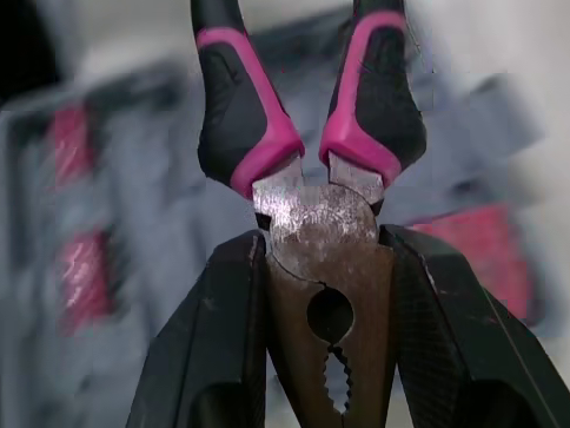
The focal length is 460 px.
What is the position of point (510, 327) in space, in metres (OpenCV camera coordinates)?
(0.031, 0.016, 0.064)

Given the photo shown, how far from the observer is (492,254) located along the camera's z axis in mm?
201

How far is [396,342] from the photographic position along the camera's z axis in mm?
82

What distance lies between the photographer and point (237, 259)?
0.078 meters

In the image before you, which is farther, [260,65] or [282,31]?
[282,31]

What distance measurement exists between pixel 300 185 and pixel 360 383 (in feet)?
0.124

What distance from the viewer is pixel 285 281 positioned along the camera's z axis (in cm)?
8.3

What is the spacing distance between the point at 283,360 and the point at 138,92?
0.711ft

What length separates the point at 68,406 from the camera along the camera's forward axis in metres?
0.206

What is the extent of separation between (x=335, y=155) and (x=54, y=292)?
0.184m

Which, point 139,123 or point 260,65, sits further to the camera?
point 139,123

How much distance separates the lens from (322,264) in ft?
0.274

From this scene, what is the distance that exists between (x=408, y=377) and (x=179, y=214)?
175mm

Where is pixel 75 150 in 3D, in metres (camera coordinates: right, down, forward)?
(-0.116, -0.035, 0.253)

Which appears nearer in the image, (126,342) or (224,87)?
(224,87)

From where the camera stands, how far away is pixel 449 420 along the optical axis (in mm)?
62

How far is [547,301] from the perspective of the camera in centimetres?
20.5

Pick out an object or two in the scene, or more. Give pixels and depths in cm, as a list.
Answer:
- pliers [318,211]: 8.8 cm
